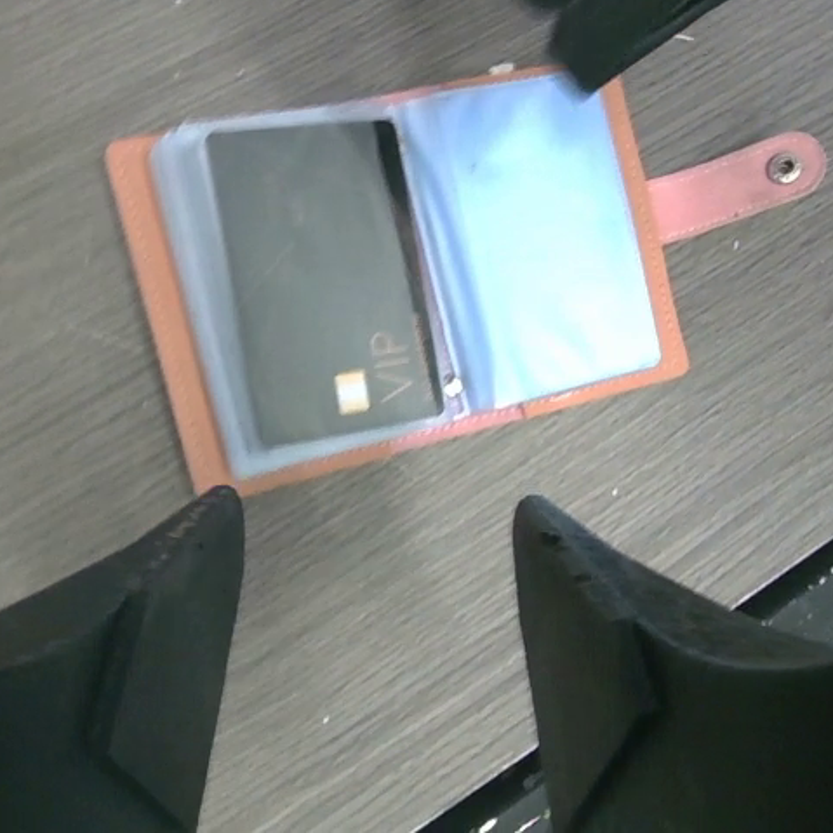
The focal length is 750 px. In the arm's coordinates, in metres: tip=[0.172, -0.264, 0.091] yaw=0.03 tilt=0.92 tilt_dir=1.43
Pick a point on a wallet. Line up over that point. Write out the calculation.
Wallet: pixel (395, 246)
Going straight down, the gripper lands at: (323, 487)
Gap right in the image: about 0.017 m
Gap up in the image: about 0.069 m
Image right, in the arm's axes = (cos(yaw), sin(yaw)) = (cos(0.03), sin(0.03)) = (1.000, 0.030)
Image up, in the arm's axes = (-sin(yaw), cos(yaw)) = (-0.030, 1.000)
Move = gap right * image right + gap up * image up = 0.017 * (1.000, 0.030) + 0.069 * (-0.030, 1.000) = (0.015, 0.070) m
New position = tip + move = (0.172, -0.264) + (0.015, 0.070) = (0.187, -0.194) m
Distance to move = sqrt(0.015^2 + 0.070^2) = 0.072 m
Lined up before the move (within 0.02 m)? 0.072 >= 0.02, so no
